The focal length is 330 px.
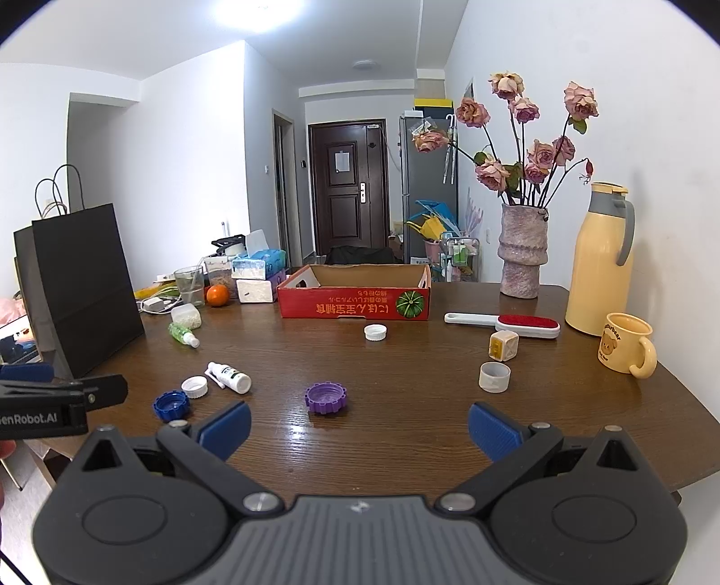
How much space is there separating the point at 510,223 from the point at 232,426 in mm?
809

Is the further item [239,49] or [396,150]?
[396,150]

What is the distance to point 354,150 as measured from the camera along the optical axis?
4.55 metres

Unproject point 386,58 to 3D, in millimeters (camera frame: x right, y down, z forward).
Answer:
(286, -3150, 3030)

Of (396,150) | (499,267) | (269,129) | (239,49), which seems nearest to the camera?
(499,267)

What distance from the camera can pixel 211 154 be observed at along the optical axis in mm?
2665

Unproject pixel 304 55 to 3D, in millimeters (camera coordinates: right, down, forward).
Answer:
(-648, -3031, 2813)

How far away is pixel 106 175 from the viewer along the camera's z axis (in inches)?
109.81

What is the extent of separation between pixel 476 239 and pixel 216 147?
247.9 centimetres

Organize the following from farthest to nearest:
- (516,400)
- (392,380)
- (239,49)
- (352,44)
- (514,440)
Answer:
(352,44) → (239,49) → (392,380) → (516,400) → (514,440)

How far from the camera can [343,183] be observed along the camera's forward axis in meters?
4.76

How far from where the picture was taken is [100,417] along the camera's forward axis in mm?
387

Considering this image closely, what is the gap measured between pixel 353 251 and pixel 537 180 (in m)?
1.60

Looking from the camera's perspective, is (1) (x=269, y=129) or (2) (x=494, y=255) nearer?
(2) (x=494, y=255)

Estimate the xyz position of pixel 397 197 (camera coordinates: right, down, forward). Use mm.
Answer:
(524, -1914, 4758)

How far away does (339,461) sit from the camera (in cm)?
33.8

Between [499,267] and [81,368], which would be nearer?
[81,368]

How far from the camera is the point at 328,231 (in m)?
5.06

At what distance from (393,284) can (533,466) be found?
840mm

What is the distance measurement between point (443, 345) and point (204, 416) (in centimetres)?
40.6

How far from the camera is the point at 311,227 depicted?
4.96 metres

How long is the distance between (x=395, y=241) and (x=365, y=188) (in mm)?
951

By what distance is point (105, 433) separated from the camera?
0.07m
